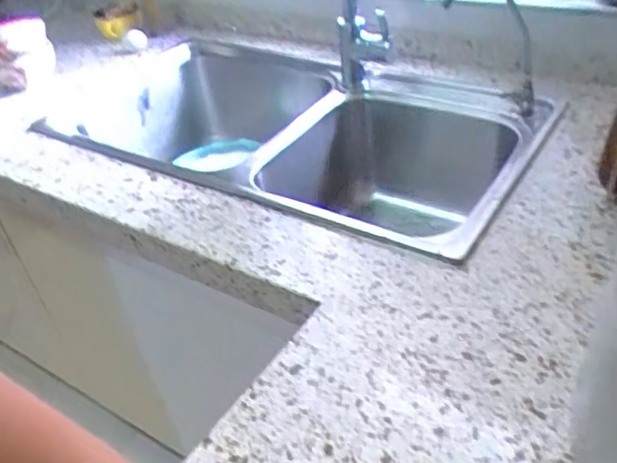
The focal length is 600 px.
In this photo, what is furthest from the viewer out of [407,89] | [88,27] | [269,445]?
[88,27]

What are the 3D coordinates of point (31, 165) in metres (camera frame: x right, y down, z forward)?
(-0.402, -0.095, 0.868)

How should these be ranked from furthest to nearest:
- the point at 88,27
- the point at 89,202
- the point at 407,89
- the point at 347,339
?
the point at 88,27, the point at 407,89, the point at 89,202, the point at 347,339

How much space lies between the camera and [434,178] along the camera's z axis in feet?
3.331

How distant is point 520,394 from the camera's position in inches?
19.26

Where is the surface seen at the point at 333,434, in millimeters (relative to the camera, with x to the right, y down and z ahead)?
(20, 162, 478)

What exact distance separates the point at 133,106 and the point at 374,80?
0.445m

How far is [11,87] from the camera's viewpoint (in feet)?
3.503

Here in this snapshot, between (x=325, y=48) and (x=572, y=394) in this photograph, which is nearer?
(x=572, y=394)

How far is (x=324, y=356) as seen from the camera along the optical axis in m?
0.541

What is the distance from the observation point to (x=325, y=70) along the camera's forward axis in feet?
3.355

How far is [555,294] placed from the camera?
1.879ft

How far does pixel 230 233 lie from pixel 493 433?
364 millimetres

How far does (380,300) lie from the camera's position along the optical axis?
1.931 feet

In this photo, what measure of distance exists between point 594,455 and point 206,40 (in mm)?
1042

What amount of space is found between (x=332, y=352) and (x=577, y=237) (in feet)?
0.999

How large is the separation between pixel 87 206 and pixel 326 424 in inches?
17.95

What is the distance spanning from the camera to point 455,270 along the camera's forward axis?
23.65 inches

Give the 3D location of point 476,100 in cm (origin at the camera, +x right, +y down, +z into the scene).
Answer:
(25.2, -19.6, 89.5)

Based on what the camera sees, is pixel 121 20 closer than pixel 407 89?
No

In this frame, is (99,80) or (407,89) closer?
(407,89)

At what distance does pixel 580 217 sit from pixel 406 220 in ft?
1.192

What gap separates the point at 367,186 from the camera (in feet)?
3.599
